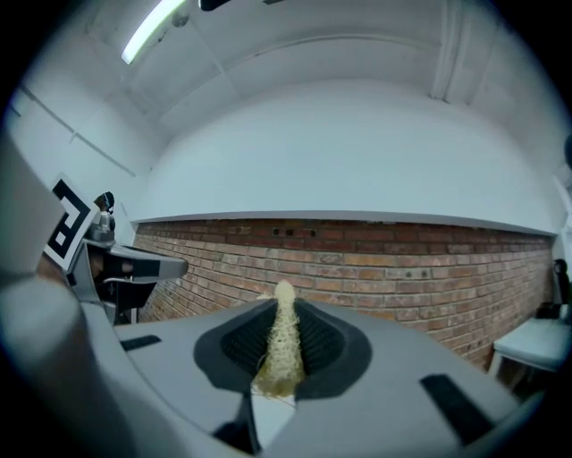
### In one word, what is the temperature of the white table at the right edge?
Unknown

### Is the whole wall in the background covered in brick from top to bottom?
No, the upper part is white.

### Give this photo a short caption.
Robot's-eye view of a room

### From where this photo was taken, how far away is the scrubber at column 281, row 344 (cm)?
8.4

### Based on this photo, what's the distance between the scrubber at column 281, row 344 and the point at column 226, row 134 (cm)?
139.1

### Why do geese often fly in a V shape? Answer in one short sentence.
Flying in a V helps geese save energy by using the lift from the bird ahead.

